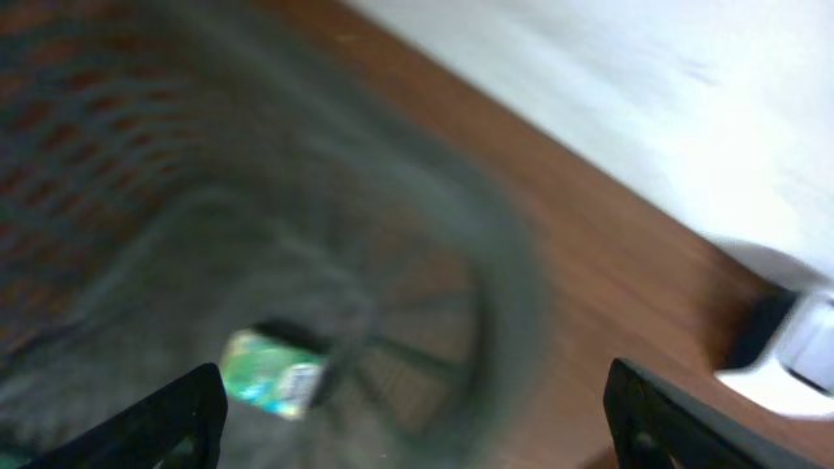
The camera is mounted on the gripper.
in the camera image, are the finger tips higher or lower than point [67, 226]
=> lower
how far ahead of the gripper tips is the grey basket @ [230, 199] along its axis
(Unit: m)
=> 0.303
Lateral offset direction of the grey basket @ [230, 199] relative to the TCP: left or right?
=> left
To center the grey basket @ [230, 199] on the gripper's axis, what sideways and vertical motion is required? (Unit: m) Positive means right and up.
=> [-0.179, -0.073]
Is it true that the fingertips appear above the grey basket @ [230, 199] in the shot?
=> no
